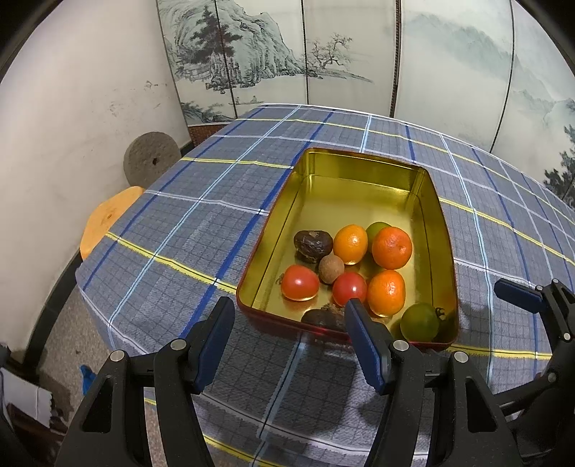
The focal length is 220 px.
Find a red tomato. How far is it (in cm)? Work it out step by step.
Position in the image: (300, 282)
Edge pixels: (281, 279), (318, 287)
Size in the image = √((318 − 281)² + (287 − 279)²) = 38 px
True size ≈ 3.3 cm
Depth = focal length × true size ÷ size in the image = 220 × 3.3 ÷ 38 = 19.1 cm
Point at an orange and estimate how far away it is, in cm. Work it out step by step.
Position in the image: (350, 242)
Edge pixels: (338, 231), (363, 255)
Size in the image = √((363 − 338)² + (255 − 231)²) = 35 px
True size ≈ 3.3 cm
Depth = focal length × true size ÷ size in the image = 220 × 3.3 ÷ 35 = 20.7 cm
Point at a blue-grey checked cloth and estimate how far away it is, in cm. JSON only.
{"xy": [280, 402], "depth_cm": 14.0}
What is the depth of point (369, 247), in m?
0.21
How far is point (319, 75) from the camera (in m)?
0.85
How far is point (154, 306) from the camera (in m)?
0.20
